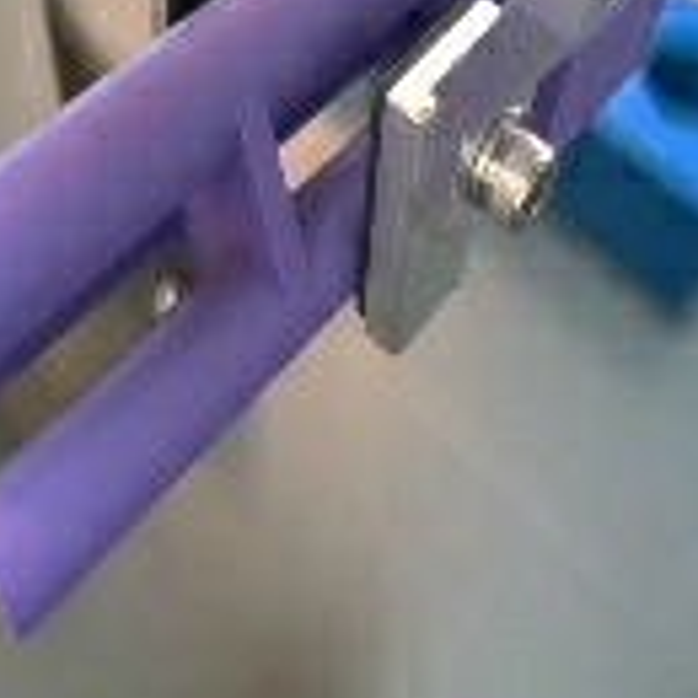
1. Compare point (x=534, y=287) with point (x=373, y=620): which one is closer to the camera?
point (x=373, y=620)
2. What's farther from the viewpoint: point (x=335, y=577) or point (x=609, y=335)?
point (x=609, y=335)
3. Measure how far point (x=534, y=287) and point (x=233, y=475) are from each other. [mm] Leave out the unit.
150
4. Depth to point (x=646, y=518), please. [mm] Leave out the unit.
333
